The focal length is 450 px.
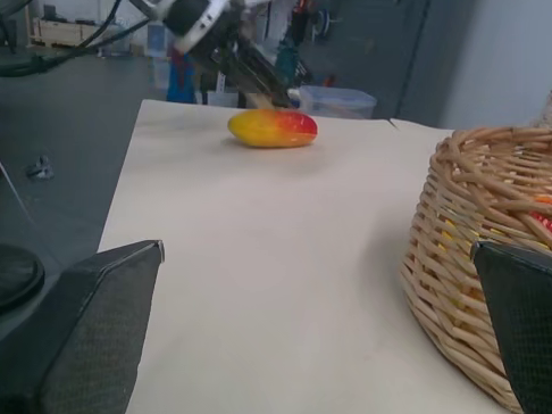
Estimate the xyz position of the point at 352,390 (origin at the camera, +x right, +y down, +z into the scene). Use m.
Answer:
(0.037, 0.089, 0.215)

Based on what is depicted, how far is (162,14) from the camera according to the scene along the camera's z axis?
411 millimetres

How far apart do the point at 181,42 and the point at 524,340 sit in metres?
0.41

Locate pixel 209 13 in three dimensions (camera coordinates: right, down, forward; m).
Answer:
(-0.061, -0.178, 0.418)

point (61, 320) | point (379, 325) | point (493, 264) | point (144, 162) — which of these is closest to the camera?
point (61, 320)

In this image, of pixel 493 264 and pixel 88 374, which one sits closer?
pixel 88 374

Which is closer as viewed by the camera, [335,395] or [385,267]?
[335,395]

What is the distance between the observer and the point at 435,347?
0.810ft

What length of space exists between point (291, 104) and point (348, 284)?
25.3 cm

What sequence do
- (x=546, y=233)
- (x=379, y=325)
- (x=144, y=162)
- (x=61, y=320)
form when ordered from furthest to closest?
(x=144, y=162)
(x=379, y=325)
(x=546, y=233)
(x=61, y=320)

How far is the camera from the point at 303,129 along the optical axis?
50.2cm

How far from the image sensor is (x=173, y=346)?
224mm

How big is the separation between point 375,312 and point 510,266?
0.19 m

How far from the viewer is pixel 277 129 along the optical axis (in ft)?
1.59

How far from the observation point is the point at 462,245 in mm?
216

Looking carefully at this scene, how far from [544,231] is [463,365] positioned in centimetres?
8.7

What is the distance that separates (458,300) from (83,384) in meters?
0.20

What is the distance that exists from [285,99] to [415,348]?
30.9 cm

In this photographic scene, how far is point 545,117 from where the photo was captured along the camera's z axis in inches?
12.28

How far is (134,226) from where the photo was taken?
325mm

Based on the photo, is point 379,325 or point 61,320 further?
point 379,325

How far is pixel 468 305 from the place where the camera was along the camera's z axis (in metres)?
0.21

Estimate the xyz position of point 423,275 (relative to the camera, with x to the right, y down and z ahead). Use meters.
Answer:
(0.082, 0.038, 0.247)
